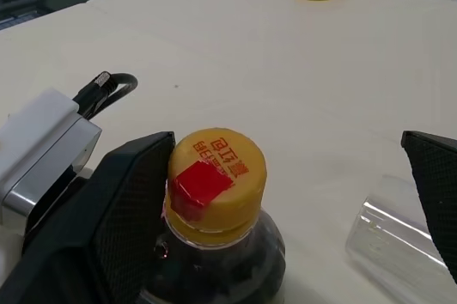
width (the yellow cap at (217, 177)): 2.6 cm
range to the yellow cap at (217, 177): 9.3 cm
